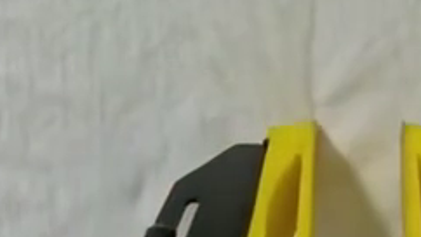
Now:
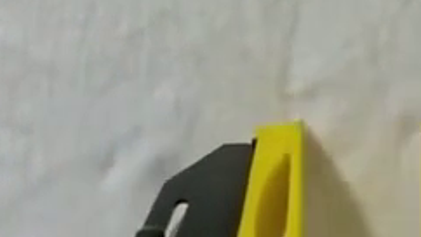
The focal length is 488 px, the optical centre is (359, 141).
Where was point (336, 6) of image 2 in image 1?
[352, 3]
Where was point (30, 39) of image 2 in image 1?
[35, 71]
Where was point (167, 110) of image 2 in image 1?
[193, 130]
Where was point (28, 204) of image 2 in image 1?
out of view
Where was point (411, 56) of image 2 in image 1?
out of view
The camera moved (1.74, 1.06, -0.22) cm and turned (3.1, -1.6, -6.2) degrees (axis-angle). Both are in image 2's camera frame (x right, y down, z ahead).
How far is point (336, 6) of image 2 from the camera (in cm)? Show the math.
Same point in image 1: (352, 3)
Lens distortion: small
Corrected for the turn = (352, 3) rotated by (-3.1, 1.6, 6.2) degrees = (379, 32)
Parallax in x = 379 - 336 = 43 px
Pixels from centre = 379 - 359 = 20 px
Depth = (focal length * move right - pixels from centre * move ahead) / parallax = (488 * 1.74 - 20 * (-0.22)) / 43 = (849.12 - (-4.4)) / 43 = 853.52 / 43 = 19.8 cm
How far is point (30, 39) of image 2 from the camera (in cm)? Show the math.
Same point in image 1: (35, 71)
Lens distortion: too large to triangulate
Estimated depth ≈ 17.5 cm
